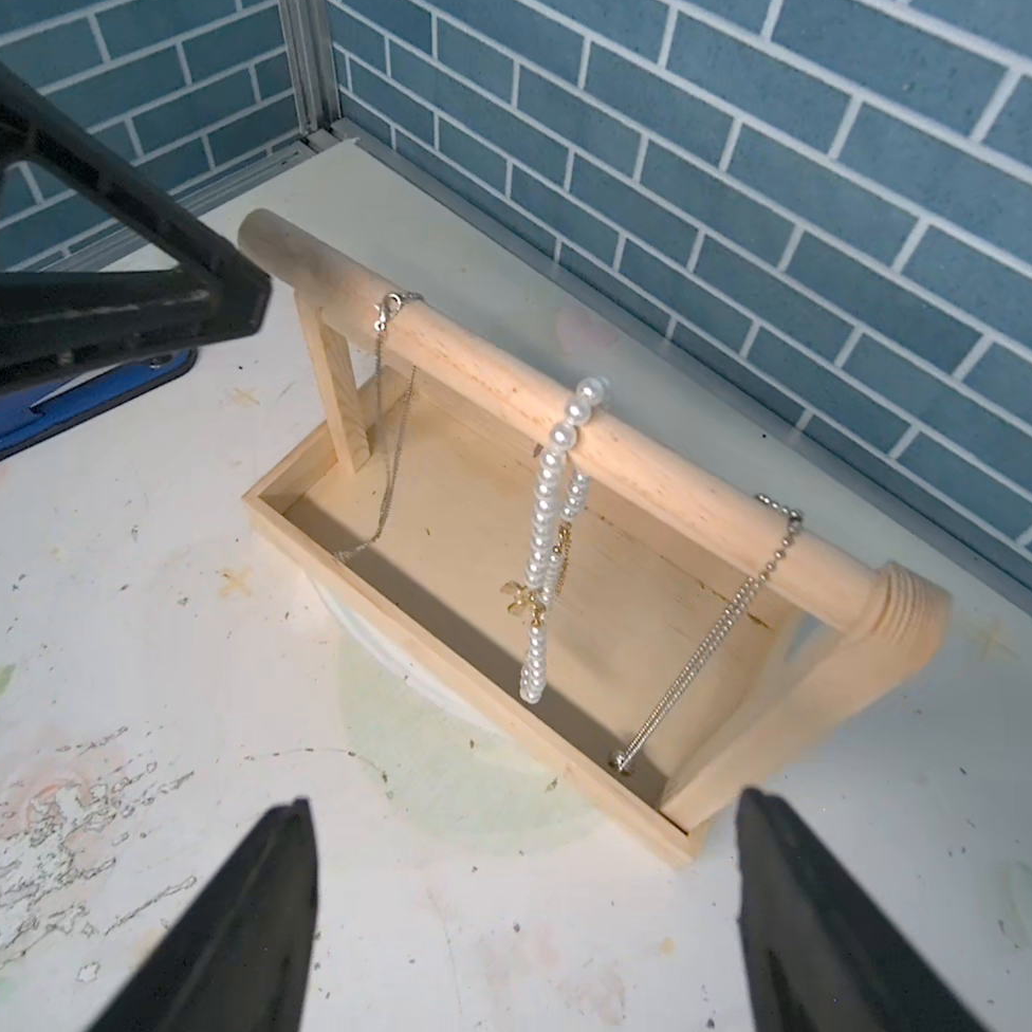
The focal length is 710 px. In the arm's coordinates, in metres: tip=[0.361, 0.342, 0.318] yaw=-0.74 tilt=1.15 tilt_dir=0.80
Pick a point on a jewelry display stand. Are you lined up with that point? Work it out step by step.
Jewelry display stand: pixel (845, 626)
Where the gripper would land if lowered straight down: (462, 983)
Gap right in the image ≈ 0.091 m
Gap up in the image ≈ 0.059 m
Image right, in the arm's axes = (cos(yaw), sin(yaw)) = (cos(-0.74), sin(-0.74)) = (0.738, -0.674)
Image up, in the arm's axes = (-sin(yaw), cos(yaw)) = (0.674, 0.738)
Move = gap right × image right + gap up × image up = 0.091 × (0.738, -0.674) + 0.059 × (0.674, 0.738) = (0.107, -0.018) m
Goal = tip + move = (0.361, 0.342) + (0.107, -0.018) = (0.468, 0.324) m
Distance to move = √(0.107² + (-0.018)²) = 0.109 m
Lined up (within 0.02 m)? 0.109 ≥ 0.02, so no
